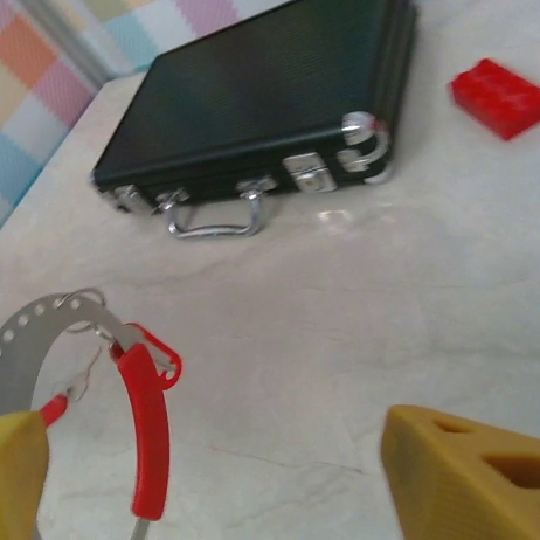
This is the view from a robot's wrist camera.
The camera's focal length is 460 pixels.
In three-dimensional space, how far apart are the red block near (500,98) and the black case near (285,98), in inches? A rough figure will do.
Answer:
About 6 in.
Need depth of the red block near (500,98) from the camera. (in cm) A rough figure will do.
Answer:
Looks like 30 cm.
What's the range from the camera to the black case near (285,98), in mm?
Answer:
That's 360 mm.
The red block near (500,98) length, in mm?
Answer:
It measures roughly 61 mm.
